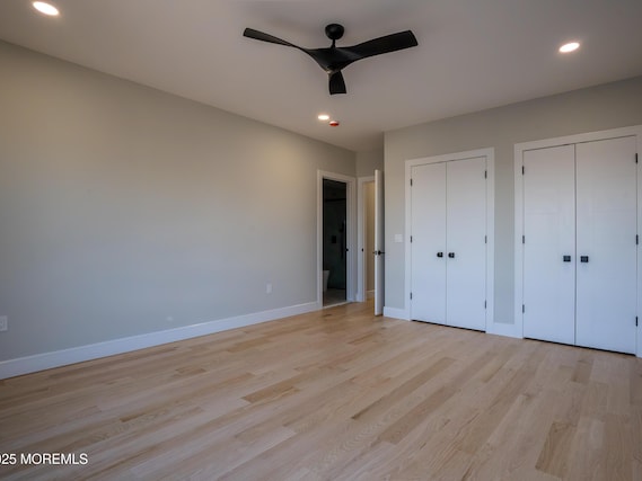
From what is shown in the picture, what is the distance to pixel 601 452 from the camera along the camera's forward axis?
5.75ft

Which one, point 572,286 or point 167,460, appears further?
point 572,286

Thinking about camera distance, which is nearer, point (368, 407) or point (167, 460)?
point (167, 460)

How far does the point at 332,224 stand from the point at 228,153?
13.2ft

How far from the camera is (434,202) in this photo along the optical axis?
4.46 meters

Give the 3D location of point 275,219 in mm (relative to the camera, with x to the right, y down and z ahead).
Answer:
(-622, -300, 4881)

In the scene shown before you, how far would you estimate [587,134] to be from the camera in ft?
11.1

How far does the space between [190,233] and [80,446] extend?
238 centimetres

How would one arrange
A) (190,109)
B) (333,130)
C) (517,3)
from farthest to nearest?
(333,130) > (190,109) > (517,3)

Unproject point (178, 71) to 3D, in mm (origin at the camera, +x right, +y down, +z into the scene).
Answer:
(-1310, -1567, 3278)

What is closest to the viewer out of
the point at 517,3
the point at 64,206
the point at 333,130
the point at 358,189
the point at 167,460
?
the point at 167,460

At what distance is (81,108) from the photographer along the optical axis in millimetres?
3236

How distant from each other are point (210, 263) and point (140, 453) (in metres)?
2.49

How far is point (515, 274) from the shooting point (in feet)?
12.5

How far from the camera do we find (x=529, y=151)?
3742 millimetres

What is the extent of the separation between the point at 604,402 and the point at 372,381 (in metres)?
1.58

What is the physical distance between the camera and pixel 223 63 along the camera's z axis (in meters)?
3.11

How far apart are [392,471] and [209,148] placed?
3719mm

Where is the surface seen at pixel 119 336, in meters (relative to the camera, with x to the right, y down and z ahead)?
(-1.94, 0.93, 3.45)

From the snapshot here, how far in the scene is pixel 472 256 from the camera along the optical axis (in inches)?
163

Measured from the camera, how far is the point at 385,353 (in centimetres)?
336

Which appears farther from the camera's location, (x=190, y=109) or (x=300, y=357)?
(x=190, y=109)

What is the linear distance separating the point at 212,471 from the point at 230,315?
2.74m
